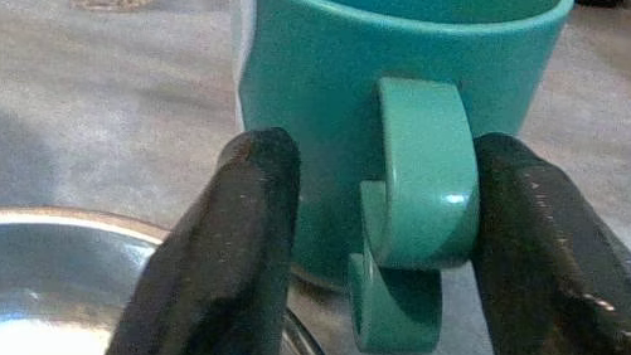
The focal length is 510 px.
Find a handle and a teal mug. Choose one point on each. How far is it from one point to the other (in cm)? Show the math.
Handle: pixel (420, 213), depth: about 7.7 cm
Teal mug: pixel (394, 40), depth: about 9.3 cm
Difference in the image plane: about 2.9 cm
Depth difference = 9.3 - 7.7 = 1.6 cm
Distance = sqrt(difference in the image plane^2 + depth difference^2) = sqrt(2.9^2 + 1.6^2) = 3.3 cm
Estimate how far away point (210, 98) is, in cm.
23.3
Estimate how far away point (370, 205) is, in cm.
9.6
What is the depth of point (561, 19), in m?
0.111
